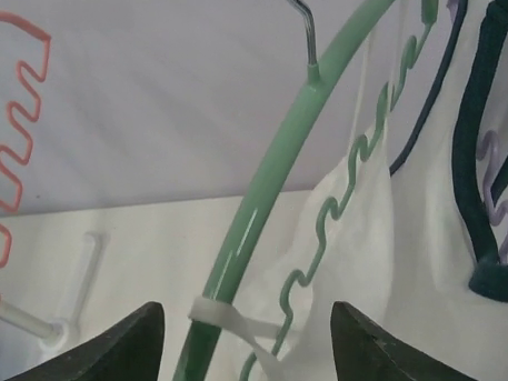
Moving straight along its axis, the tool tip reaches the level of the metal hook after forty-one centimetres.
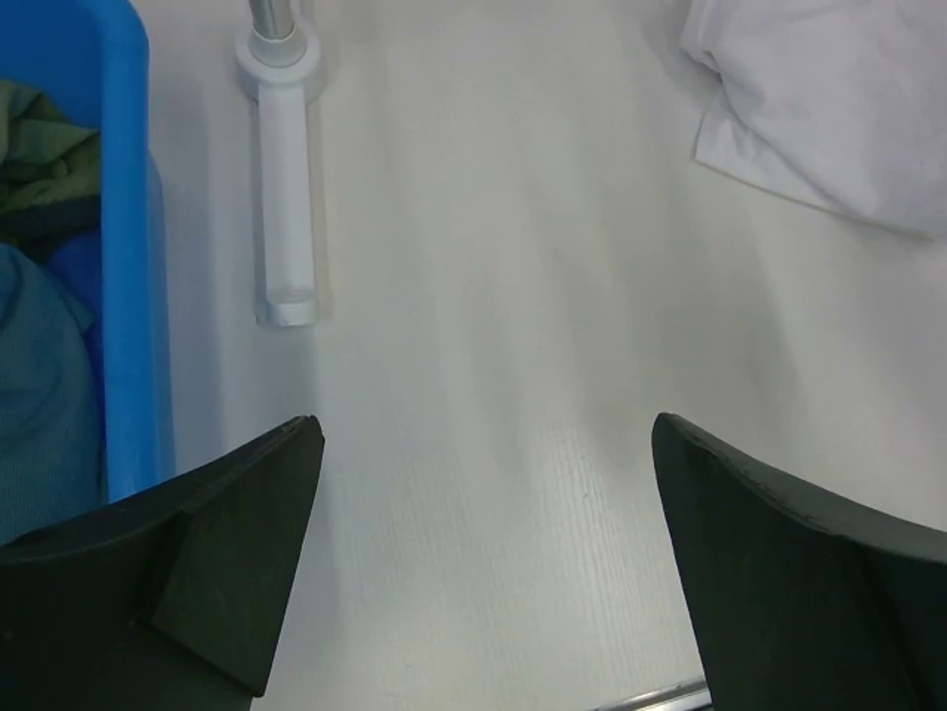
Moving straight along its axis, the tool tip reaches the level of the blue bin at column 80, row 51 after twenty-one centimetres.
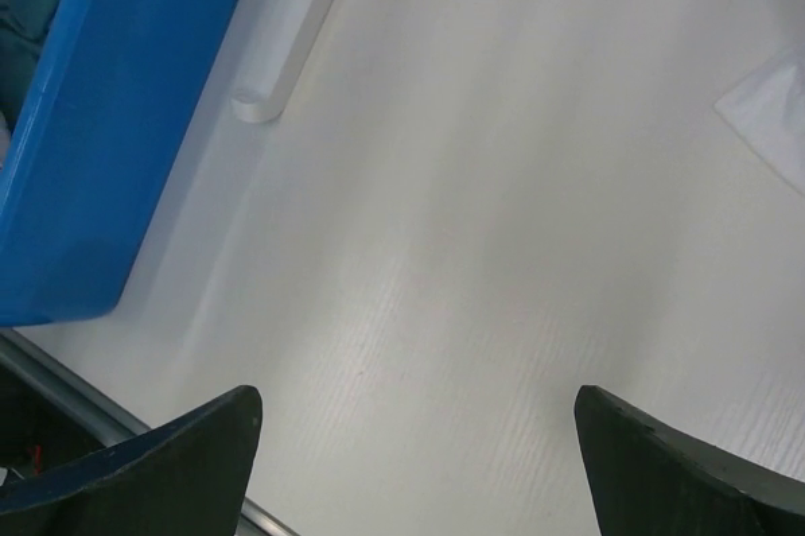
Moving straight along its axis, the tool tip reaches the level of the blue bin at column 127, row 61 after thirty centimetres.
